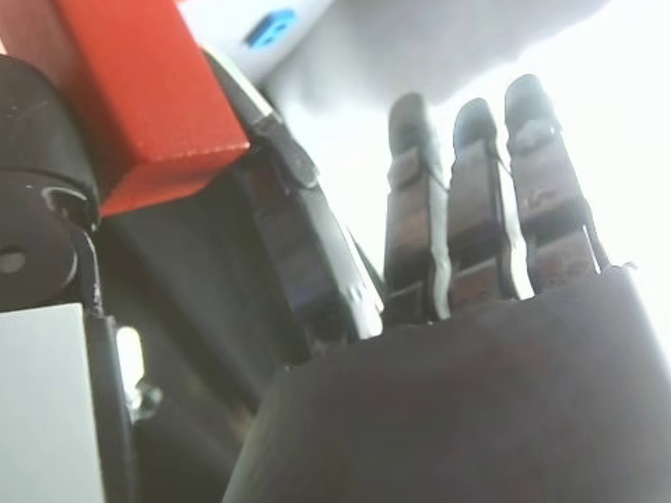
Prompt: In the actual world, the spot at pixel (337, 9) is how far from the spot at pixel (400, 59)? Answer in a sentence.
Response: Going straight from the spot at pixel (337, 9) to the spot at pixel (400, 59) covers 69mm.

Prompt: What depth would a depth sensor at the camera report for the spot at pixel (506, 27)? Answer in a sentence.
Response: From where the picture was taken, the spot at pixel (506, 27) is about 323mm away.

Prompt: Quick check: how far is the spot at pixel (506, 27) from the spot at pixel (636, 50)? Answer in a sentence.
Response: The Euclidean distance from the spot at pixel (506, 27) to the spot at pixel (636, 50) measures 90mm.

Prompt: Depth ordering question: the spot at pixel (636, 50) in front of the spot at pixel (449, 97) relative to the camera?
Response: yes

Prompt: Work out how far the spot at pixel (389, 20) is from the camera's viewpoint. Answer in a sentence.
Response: The range from the camera to the spot at pixel (389, 20) is 383mm.

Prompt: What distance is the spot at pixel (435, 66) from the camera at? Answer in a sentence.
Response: The range from the camera to the spot at pixel (435, 66) is 382mm.

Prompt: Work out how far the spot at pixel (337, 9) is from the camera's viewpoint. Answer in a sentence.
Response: The spot at pixel (337, 9) appears at a camera distance of 403mm.

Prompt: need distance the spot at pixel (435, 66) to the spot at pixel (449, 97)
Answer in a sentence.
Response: The real-world distance between the spot at pixel (435, 66) and the spot at pixel (449, 97) is approximately 28mm.

